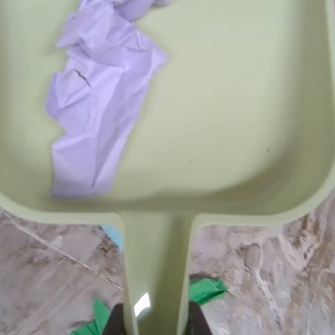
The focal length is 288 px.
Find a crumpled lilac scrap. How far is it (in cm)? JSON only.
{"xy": [108, 67], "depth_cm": 11.5}
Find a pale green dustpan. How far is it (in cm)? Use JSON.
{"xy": [236, 88], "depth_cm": 11.8}
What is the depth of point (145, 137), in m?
0.114
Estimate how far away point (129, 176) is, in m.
0.111
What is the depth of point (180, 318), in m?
0.076
